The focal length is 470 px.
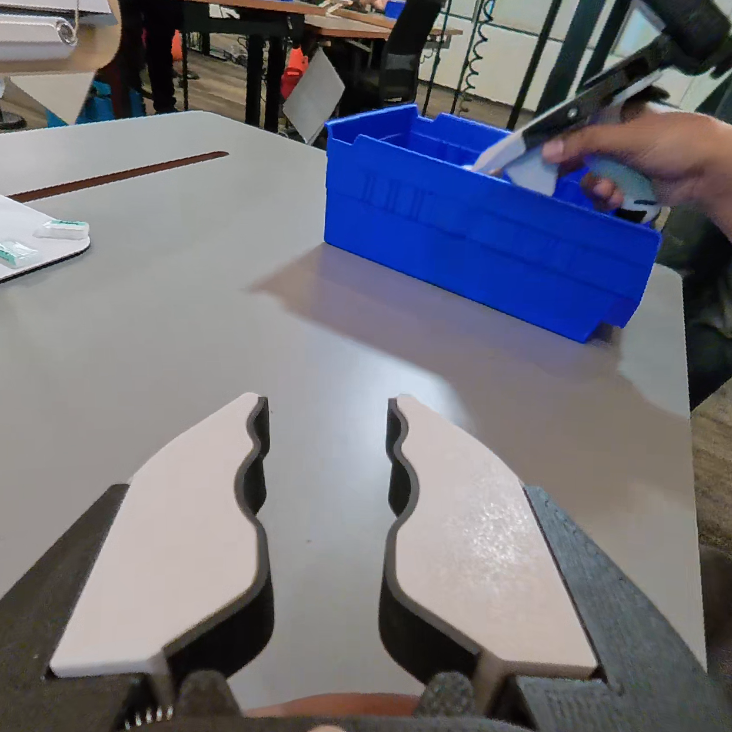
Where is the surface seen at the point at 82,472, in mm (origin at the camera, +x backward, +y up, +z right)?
(-217, -53, -139)

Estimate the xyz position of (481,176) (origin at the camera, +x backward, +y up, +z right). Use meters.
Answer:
(-0.400, 0.141, 0.086)

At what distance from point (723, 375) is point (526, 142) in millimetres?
918

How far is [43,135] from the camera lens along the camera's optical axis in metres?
0.58

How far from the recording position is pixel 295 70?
425.4 centimetres

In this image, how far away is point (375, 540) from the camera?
8.76 inches

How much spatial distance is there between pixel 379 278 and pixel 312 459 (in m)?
0.25

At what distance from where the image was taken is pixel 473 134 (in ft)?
1.92

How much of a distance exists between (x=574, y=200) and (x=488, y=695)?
0.59 m

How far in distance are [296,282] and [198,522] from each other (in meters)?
0.36

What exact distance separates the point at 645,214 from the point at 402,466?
434mm

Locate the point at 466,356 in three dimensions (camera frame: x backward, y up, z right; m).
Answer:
(-0.380, 0.004, 0.076)

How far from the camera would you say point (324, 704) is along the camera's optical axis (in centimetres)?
15.8

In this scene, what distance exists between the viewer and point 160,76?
2882 millimetres

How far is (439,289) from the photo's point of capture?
0.47 metres

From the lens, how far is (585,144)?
40.4cm

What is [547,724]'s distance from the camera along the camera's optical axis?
5.2 cm
